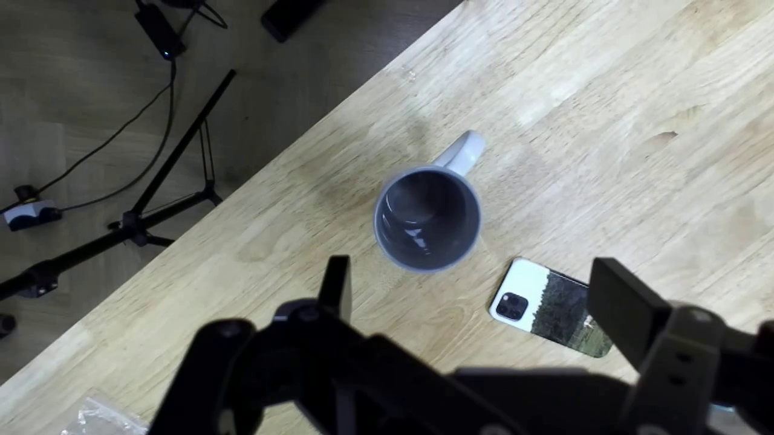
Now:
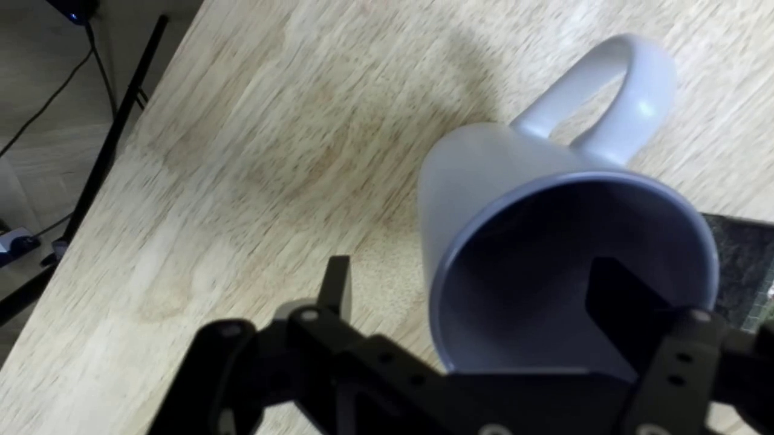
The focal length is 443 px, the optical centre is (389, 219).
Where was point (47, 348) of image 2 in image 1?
[174, 264]
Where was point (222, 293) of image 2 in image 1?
[289, 254]
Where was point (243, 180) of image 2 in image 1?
[324, 194]
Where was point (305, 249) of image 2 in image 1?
[344, 240]
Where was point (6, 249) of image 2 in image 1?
[36, 215]
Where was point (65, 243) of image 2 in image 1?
[135, 213]
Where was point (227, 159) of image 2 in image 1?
[319, 182]
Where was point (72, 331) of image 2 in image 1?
[194, 256]
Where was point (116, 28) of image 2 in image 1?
[194, 69]
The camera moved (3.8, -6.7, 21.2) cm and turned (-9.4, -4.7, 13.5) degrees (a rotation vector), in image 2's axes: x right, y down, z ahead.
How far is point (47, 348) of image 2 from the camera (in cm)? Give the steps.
Match in image 1: (174, 264)
Lens distortion: small
With the camera's turn undone = (174, 264) rotated by (9.4, 4.7, -13.5) degrees = (226, 234)
Shift in x = 226 - 47 = 179 px
Pixels from centre = 226 - 389 = -163 px
Depth = (focal length · move right - pixels from centre · move ahead) / shift = (443 · 3.8 - (-163) · 21.2) / 179 = (1683.4 - (-3455.6)) / 179 = 5139 / 179 = 28.7 cm
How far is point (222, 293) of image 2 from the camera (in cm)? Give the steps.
Match in image 1: (289, 254)
Lens distortion: small
With the camera's turn undone = (289, 254) rotated by (9.4, 4.7, -13.5) degrees = (329, 200)
Shift in x = 329 - 222 = 107 px
Pixels from centre = 329 - 389 = -60 px
Depth = (focal length · move right - pixels from centre · move ahead) / shift = (443 · 3.8 - (-60) · 21.2) / 107 = (1683.4 - (-1272)) / 107 = 2955.4 / 107 = 27.6 cm
